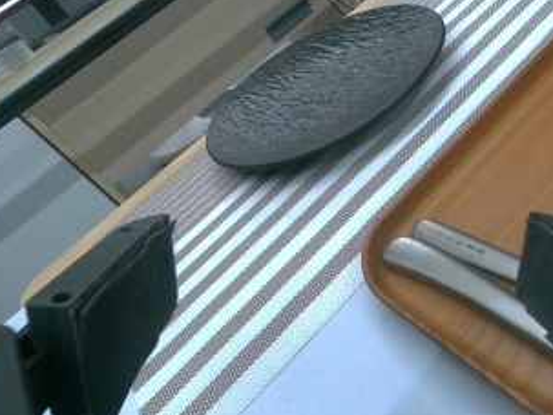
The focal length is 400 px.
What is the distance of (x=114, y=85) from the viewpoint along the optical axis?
125.1 centimetres

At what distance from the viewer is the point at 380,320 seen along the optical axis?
0.166m

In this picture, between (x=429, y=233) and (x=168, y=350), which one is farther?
(x=168, y=350)

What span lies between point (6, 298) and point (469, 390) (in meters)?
1.489

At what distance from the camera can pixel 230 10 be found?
1343mm

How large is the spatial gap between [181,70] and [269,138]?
1.142 meters

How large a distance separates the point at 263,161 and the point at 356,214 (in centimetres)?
8.0

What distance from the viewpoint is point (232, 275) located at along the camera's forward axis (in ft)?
0.776

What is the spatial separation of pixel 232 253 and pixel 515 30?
24.5 centimetres

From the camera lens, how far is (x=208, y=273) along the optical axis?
0.249m

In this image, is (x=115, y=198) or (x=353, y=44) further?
(x=115, y=198)

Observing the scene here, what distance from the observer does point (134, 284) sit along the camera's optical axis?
0.075 m

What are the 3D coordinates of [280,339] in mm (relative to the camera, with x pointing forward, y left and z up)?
(186, -2, -62)

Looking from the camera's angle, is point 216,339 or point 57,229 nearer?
point 216,339

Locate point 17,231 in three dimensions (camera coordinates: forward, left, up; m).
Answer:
(1.239, 0.779, -0.072)

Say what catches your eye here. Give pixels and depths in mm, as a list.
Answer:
- handles (453, 267): 155 mm

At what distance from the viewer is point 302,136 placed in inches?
11.34

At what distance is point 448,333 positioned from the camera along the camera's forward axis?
0.142m
